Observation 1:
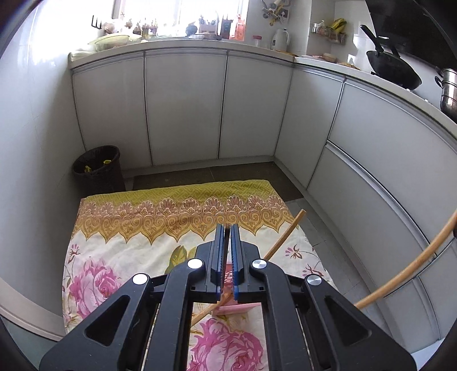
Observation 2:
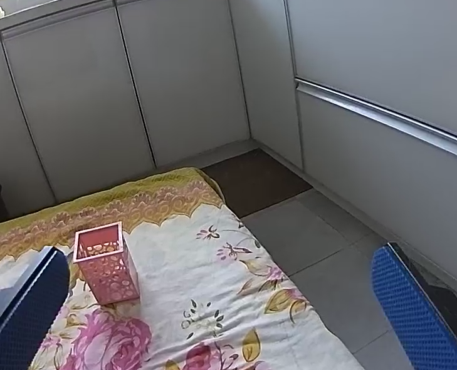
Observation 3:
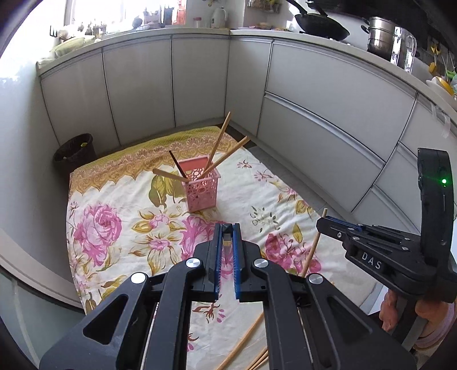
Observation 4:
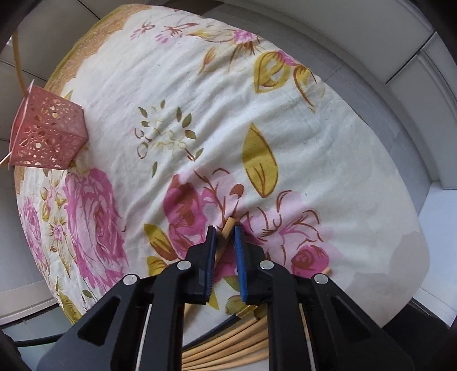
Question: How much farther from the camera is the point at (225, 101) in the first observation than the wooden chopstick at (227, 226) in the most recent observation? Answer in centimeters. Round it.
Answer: 73 cm

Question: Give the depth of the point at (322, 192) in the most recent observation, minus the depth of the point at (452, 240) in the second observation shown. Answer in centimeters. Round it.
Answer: -60 cm

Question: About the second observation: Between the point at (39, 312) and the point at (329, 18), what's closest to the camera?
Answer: the point at (39, 312)

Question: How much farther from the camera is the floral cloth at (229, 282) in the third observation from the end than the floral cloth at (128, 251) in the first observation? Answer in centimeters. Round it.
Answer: 25 cm

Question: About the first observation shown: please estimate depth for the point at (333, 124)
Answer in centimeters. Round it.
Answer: approximately 67 cm

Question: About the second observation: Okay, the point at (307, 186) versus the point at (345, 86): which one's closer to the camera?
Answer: the point at (345, 86)

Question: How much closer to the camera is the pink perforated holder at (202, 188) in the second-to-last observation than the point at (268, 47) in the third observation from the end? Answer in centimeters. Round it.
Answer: 80 cm

